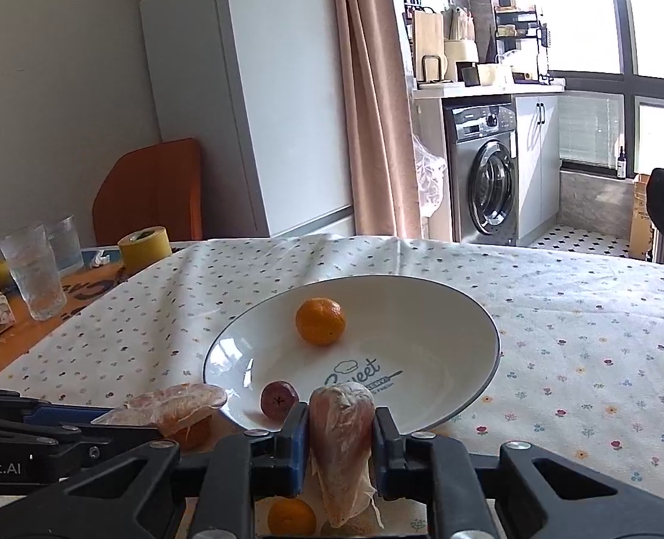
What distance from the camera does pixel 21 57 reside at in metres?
1.02

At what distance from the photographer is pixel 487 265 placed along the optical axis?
483 millimetres

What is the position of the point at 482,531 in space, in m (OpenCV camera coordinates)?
(0.022, 0.039, 0.055)

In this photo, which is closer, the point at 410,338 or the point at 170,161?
the point at 410,338

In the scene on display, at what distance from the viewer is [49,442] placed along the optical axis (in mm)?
119

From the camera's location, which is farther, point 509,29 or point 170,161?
point 509,29

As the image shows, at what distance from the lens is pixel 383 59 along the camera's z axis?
1258mm

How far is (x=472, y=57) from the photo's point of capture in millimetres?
2035

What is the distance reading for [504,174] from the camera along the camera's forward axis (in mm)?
1967

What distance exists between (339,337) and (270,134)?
0.88m

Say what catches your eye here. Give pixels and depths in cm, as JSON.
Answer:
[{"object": "plate", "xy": [420, 333], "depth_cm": 34.5}, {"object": "yellow tape roll", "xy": [144, 247], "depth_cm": 62.6}]

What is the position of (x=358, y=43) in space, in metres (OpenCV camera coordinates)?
(0.076, -0.688, 1.207)

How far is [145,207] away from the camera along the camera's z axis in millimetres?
1249

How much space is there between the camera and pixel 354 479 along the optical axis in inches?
4.49

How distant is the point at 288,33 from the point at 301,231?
1.864ft

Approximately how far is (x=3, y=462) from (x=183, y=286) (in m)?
0.42

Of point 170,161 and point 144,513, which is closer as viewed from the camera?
point 144,513

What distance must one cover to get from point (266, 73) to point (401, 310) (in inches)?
36.47
